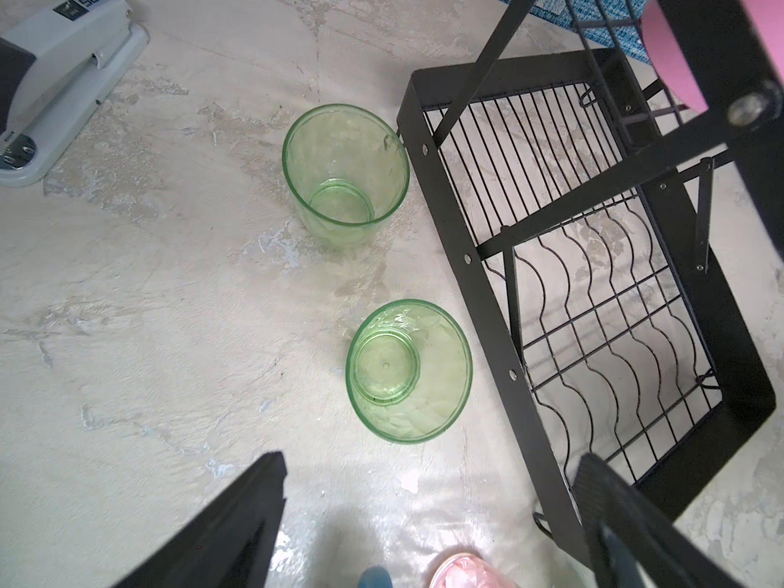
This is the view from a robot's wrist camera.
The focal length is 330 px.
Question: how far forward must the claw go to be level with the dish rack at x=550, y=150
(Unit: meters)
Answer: 0.355 meters

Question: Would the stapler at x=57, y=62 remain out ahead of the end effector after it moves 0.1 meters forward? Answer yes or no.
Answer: yes

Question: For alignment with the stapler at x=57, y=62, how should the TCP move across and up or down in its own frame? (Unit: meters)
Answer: left by 0.252 meters, up by 0.114 meters

